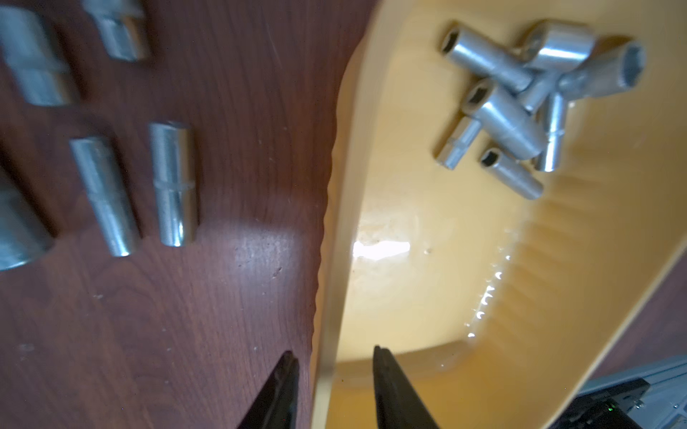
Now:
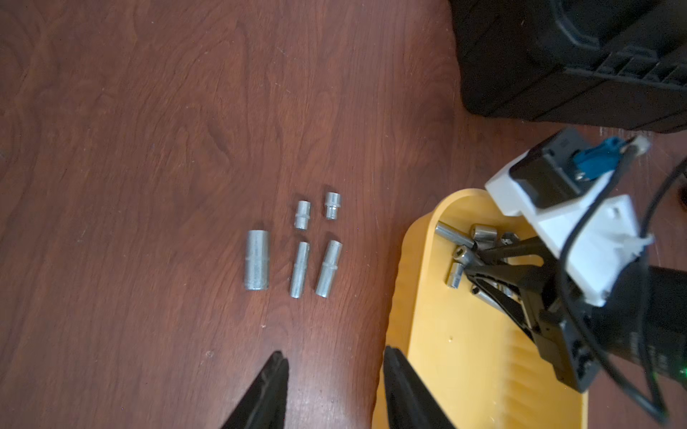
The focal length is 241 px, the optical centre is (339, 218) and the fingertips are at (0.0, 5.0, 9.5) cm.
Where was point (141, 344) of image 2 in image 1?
out of view
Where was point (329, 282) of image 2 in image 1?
[179, 220]
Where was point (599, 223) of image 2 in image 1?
out of view
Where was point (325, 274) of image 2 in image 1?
[166, 206]
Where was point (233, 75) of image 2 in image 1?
out of view
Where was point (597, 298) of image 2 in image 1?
out of view
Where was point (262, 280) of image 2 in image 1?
[20, 247]
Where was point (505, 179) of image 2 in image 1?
out of view
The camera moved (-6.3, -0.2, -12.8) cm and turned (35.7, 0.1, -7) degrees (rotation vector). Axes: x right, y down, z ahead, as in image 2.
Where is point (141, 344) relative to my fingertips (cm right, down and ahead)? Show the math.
In image 1: out of view, so can't triangulate
Depth by eye ≈ 18.7 cm
Right of the camera ≈ -15.4 cm
Down from the camera ≈ 9.2 cm
Offset = (right, down, depth) - fingertips = (-15.4, 9.2, 18.7) - (0.0, 5.0, 9.5) = (-15.4, 4.2, 9.2) cm
Is that point where the fingertips would close? no
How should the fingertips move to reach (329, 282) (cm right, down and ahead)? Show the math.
In image 1: (179, 220)
Lens distortion: small
With the camera's turn undone = (179, 220) rotated by (-35.7, -0.1, 7) degrees = (136, 367)
Shift in x = 136 - 329 = -193 px
Pixels from centre = 136 - 339 = -203 px
Depth = (focal length · move right - pixels from centre · move ahead) / shift = (241 · (-6.3) - (-203) · (-12.8)) / (-193) = (-1518.3 - 2598.4) / (-193) = -4116.7 / (-193) = 21.3 cm
Right of the camera ≈ -0.9 cm
Down from the camera ≈ 5.3 cm
Offset = (right, down, depth) - fingertips = (-0.9, 5.3, 21.3) - (0.0, 5.0, 9.5) = (-0.9, 0.3, 11.8) cm
Is that point where the fingertips would close? no
